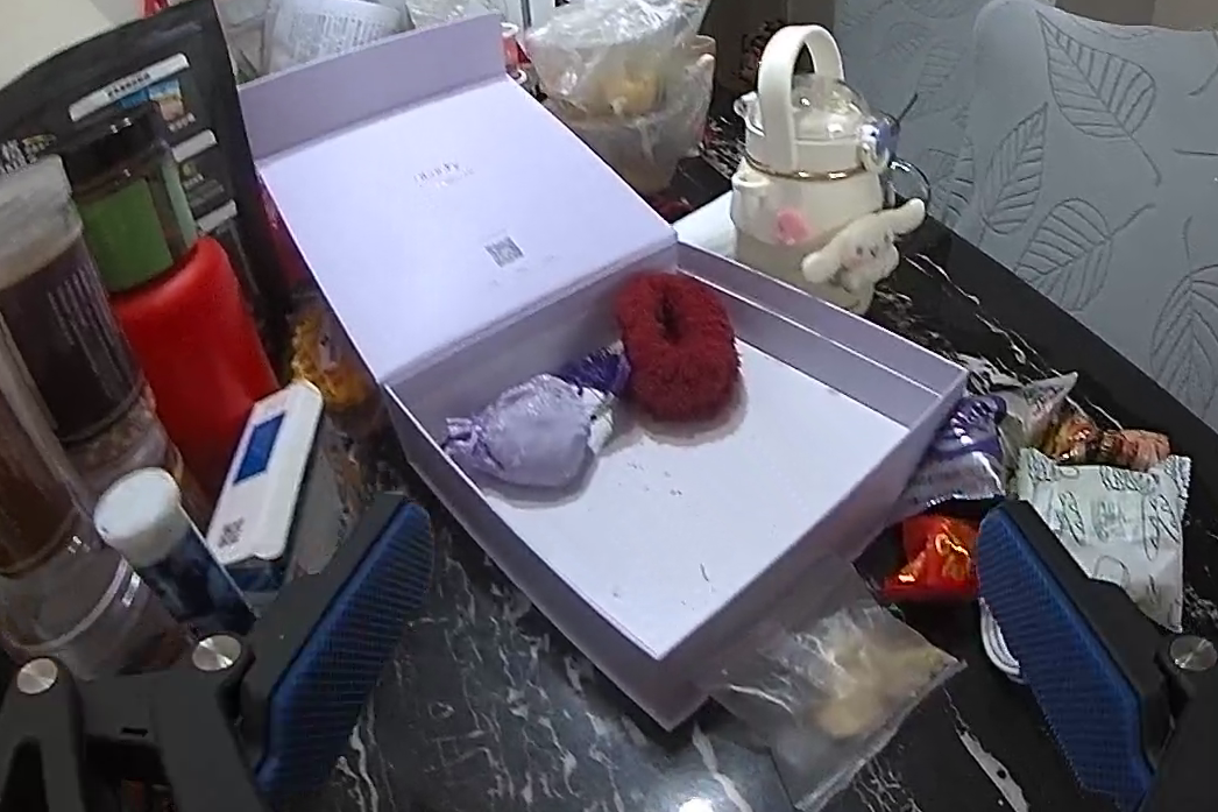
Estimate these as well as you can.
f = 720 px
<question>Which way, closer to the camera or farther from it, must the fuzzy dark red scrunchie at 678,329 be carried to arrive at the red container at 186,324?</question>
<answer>closer</answer>
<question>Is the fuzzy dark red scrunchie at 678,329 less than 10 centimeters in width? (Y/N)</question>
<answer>Y</answer>
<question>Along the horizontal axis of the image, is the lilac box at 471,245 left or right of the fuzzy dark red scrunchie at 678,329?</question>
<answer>left</answer>
